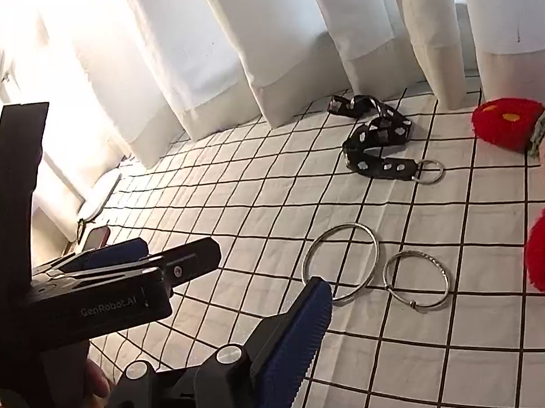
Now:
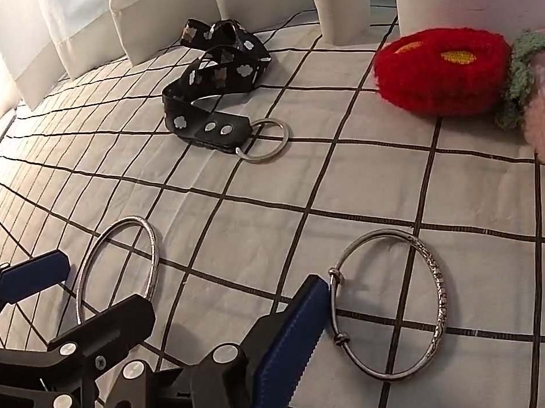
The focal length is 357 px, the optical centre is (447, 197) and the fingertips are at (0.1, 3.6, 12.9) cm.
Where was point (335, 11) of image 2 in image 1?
[447, 89]
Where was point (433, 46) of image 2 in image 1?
[498, 110]
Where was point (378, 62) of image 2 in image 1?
[473, 119]
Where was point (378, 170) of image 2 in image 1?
[500, 180]
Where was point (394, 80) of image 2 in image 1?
[482, 131]
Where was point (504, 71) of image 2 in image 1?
[531, 126]
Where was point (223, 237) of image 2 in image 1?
[420, 224]
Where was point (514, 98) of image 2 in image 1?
[533, 141]
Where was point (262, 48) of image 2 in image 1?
[399, 114]
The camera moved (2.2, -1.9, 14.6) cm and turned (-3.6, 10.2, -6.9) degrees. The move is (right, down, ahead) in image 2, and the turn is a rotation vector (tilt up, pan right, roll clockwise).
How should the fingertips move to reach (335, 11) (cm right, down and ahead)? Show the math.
Same point in image 1: (447, 89)
Lens distortion: too large to triangulate
Estimated depth ≈ 19.1 cm
Right of the camera ≈ -6.9 cm
Down from the camera ≈ -11.5 cm
From the fingertips = (right, down, depth) - fingertips = (-6.9, -11.5, 19.1) - (0.1, 3.6, 12.9) = (-7.0, -15.1, 6.2) cm
Between the fingers? no
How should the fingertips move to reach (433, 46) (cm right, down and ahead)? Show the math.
Same point in image 1: (498, 110)
Lens distortion: too large to triangulate
Estimated depth ≈ 14.7 cm
Right of the camera ≈ -0.6 cm
Down from the camera ≈ -6.7 cm
From the fingertips = (right, down, depth) - fingertips = (-0.6, -6.7, 14.7) - (0.1, 3.6, 12.9) = (-0.7, -10.3, 1.8) cm
Between the fingers? no
